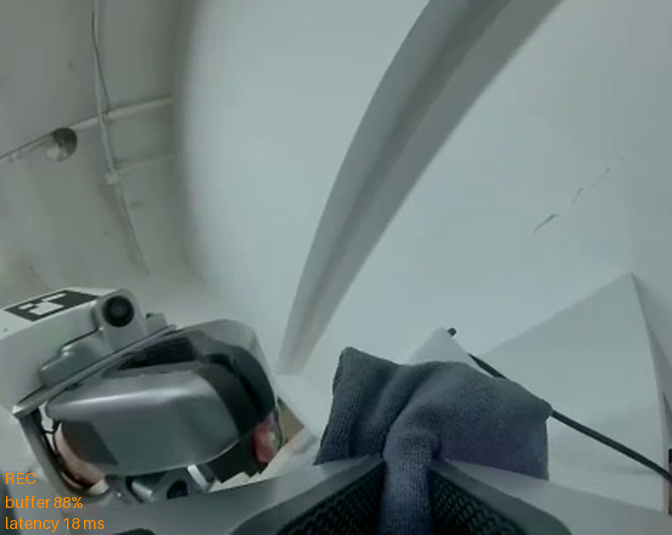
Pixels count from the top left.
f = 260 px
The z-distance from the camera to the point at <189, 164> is 177 centimeters.
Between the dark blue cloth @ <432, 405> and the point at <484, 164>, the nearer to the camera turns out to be the dark blue cloth @ <432, 405>.
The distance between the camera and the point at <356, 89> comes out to 66 centimeters.
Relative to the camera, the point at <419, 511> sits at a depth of 7 centimeters.
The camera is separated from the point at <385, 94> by 64 centimeters.
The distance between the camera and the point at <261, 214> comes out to 127 centimeters.
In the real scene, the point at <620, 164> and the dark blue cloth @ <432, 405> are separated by 69 centimeters, point to point.
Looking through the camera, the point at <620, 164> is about 36 centimeters away.
